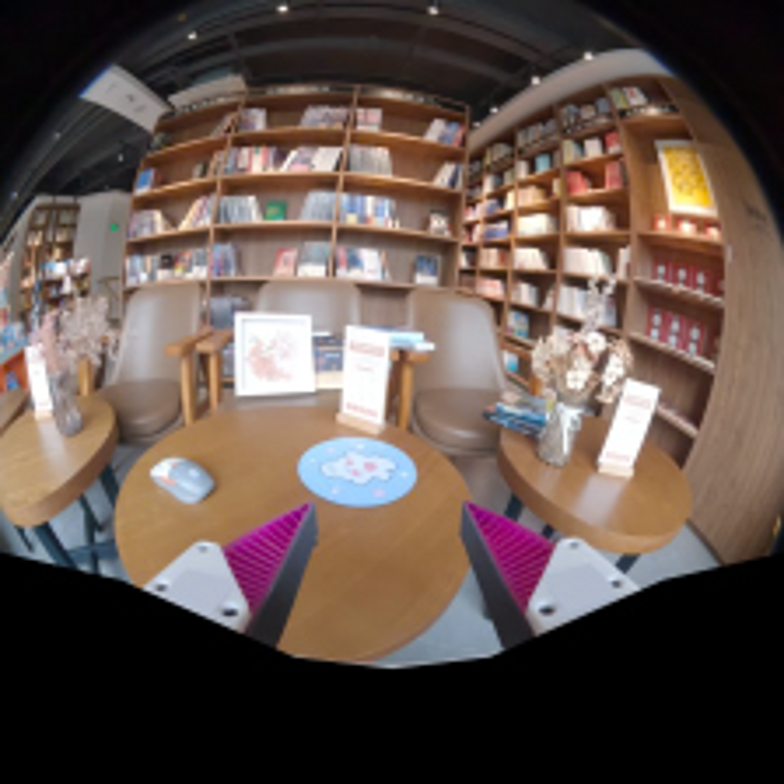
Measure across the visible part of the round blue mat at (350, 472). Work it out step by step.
True size ≈ 19.7 cm
Edges: (299, 472), (414, 472)
Size in pixels = 414 − 299 = 115 px
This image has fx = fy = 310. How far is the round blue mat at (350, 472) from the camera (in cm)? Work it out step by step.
Depth = focal length × true size ÷ size in pixels = 310 × 19.7 ÷ 115 = 53.1 cm
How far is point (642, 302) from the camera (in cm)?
143.1
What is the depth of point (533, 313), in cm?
292.5
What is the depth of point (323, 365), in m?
1.11
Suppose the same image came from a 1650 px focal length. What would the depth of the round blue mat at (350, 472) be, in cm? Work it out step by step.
Depth = focal length × true size ÷ size in pixels = 1650 × 19.7 ÷ 115 = 282.7 cm
